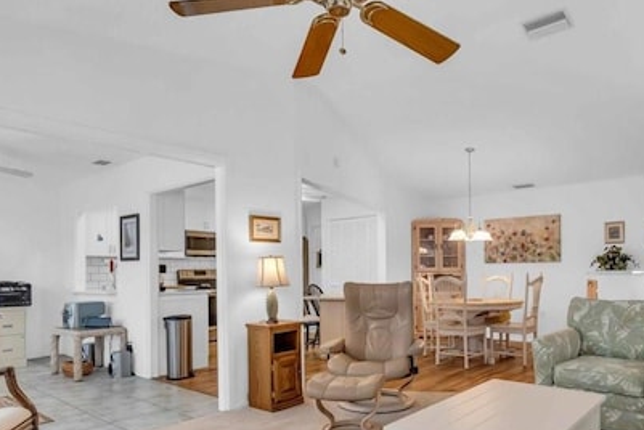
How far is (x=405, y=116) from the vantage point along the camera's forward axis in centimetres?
532

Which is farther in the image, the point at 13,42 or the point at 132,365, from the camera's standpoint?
the point at 132,365

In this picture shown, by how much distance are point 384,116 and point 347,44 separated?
5.01 feet

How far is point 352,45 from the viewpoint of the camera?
4015 mm

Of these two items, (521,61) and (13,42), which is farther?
(521,61)

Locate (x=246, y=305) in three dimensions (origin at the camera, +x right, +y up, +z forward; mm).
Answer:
(-656, -818, 4245)

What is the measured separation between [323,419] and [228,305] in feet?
4.13

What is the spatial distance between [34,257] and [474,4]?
6.35m

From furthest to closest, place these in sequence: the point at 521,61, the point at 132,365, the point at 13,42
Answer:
the point at 132,365 > the point at 521,61 > the point at 13,42

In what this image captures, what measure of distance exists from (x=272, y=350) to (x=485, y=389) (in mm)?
1950

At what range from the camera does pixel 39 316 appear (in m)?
6.70

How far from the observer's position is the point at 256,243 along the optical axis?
14.4 feet

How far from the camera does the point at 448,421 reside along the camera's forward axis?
6.62 feet

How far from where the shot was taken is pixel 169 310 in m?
5.46

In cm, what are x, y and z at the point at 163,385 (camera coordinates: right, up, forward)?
(-162, -178, 494)

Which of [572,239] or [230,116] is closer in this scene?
[230,116]

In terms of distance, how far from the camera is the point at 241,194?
434cm

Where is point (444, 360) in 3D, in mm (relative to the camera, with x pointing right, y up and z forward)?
(1520, -1807, 5619)

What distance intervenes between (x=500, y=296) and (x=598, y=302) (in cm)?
335

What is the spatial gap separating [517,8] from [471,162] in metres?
3.07

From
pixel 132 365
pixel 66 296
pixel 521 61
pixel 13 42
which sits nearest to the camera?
pixel 13 42

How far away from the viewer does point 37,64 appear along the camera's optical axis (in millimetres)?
3314

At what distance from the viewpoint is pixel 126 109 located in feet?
12.1
